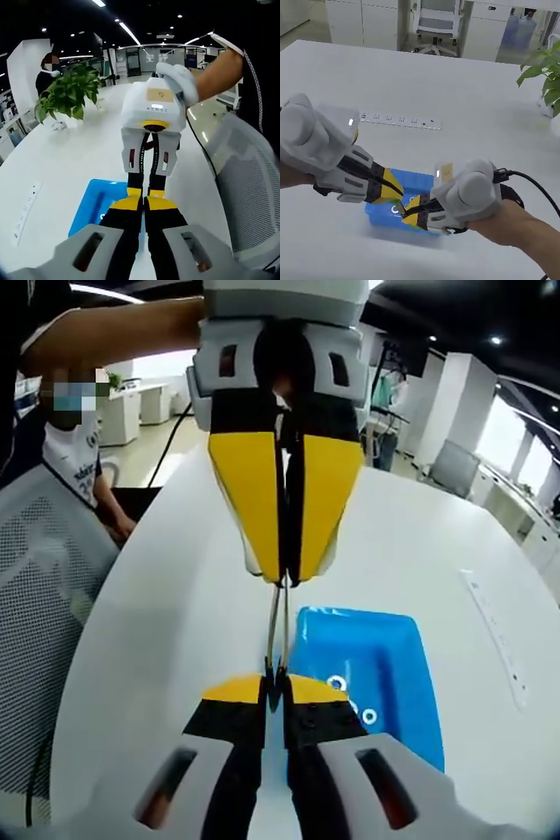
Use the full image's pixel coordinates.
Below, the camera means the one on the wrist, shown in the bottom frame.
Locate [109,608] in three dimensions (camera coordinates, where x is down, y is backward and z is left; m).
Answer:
(0.052, -0.219, 0.187)

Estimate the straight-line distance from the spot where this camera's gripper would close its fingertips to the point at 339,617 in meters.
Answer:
0.100

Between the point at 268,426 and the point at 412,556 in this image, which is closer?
the point at 268,426

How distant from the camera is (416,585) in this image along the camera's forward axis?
33.6 cm

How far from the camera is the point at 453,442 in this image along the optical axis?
1.796 metres

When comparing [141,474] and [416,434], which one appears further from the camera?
[416,434]

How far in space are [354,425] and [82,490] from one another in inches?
11.83

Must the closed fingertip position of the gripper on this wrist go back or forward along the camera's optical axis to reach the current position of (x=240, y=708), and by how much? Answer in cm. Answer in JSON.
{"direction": "back", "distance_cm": 5.0}

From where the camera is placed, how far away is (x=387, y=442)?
2.004 m

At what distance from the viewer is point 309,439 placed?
72 millimetres

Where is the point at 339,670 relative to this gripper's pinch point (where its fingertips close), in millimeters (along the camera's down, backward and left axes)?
(43, -95, -54)

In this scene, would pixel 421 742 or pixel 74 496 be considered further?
pixel 74 496

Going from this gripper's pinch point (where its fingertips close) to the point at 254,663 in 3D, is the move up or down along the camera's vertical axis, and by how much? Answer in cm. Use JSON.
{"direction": "down", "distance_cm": 3.1}

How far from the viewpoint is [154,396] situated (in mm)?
2772

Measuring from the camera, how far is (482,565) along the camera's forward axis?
43.3 cm

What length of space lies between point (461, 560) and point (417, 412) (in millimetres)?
4334

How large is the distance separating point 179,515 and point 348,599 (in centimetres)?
27.6

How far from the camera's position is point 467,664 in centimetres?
24.0

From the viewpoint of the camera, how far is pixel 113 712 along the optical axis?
14.6 cm

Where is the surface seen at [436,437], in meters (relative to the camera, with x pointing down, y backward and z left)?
(-2.026, -3.069, -2.558)

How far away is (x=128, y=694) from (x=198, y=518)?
0.269m

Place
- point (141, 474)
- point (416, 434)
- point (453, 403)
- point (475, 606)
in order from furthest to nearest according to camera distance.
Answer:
point (416, 434) → point (453, 403) → point (141, 474) → point (475, 606)

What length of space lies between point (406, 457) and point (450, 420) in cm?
117.5

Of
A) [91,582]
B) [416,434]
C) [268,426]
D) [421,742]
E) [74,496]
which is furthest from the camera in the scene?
[416,434]

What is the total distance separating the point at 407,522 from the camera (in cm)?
48.3

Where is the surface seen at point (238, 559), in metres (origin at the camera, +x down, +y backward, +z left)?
(-0.001, -0.312, 0.053)

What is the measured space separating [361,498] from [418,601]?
0.284 meters
